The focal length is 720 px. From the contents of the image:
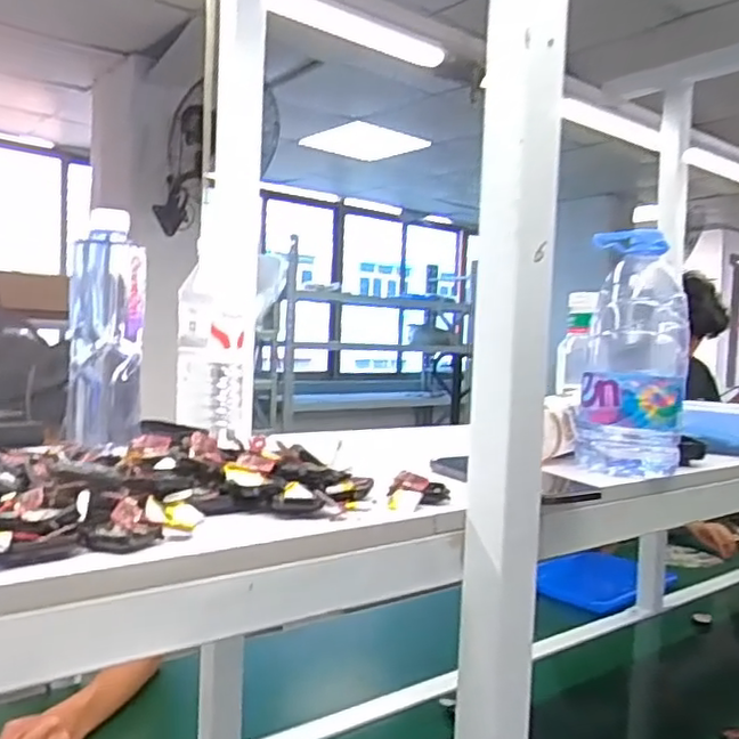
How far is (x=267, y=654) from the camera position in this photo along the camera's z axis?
1440 mm

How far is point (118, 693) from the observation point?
39.19 inches

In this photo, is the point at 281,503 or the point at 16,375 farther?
the point at 16,375

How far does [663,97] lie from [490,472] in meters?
1.120

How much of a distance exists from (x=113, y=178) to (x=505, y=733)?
8.602 feet

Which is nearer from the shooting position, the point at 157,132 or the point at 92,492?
the point at 92,492

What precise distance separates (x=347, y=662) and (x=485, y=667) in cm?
91.5

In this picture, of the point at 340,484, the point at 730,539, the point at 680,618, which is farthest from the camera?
the point at 730,539

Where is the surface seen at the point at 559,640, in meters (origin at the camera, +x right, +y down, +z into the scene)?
(0.384, 0.548, 1.459)

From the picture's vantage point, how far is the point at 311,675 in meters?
1.401

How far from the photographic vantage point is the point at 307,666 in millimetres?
1412

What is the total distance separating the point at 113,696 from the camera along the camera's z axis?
98.4 cm

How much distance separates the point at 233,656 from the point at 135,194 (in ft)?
7.152

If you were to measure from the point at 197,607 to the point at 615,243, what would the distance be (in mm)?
545

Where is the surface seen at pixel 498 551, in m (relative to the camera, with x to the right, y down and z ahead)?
(0.093, 0.131, 0.517)

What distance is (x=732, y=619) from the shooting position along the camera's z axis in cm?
186.9

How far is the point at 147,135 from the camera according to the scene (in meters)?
2.580

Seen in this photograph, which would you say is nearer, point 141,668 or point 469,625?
point 469,625

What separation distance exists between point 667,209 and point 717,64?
0.256m

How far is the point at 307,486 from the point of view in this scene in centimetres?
52.8

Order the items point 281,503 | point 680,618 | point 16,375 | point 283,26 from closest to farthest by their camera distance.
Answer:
point 281,503
point 16,375
point 680,618
point 283,26

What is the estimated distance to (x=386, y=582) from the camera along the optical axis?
50.6cm

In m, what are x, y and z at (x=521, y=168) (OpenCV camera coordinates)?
(0.106, -0.140, 0.501)
